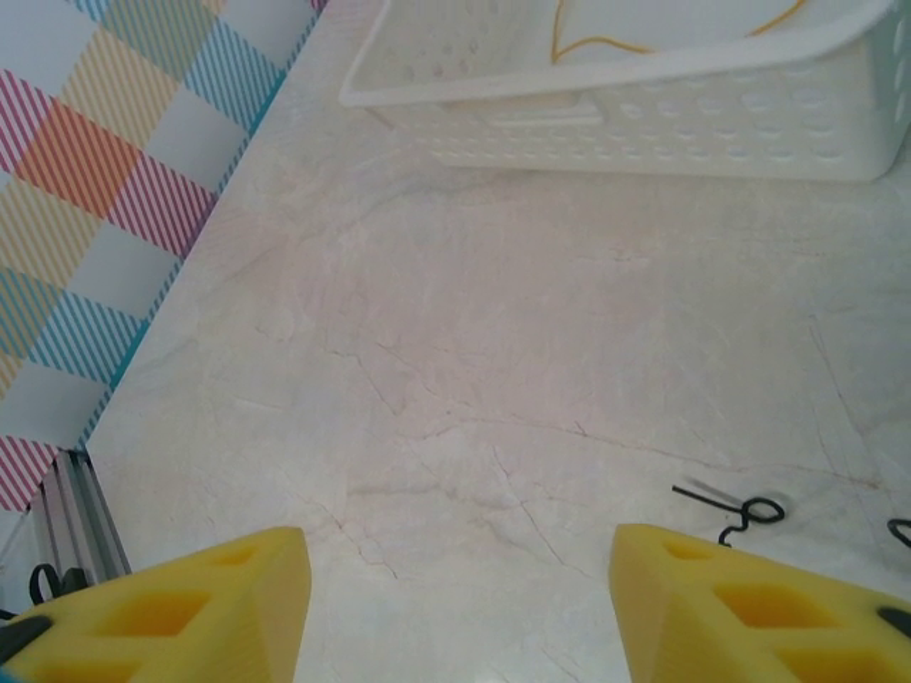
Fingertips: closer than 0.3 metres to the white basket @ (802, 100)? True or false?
True
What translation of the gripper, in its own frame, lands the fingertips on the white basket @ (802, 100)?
Right 0.101 metres / up 0.065 metres / forward 0.108 metres
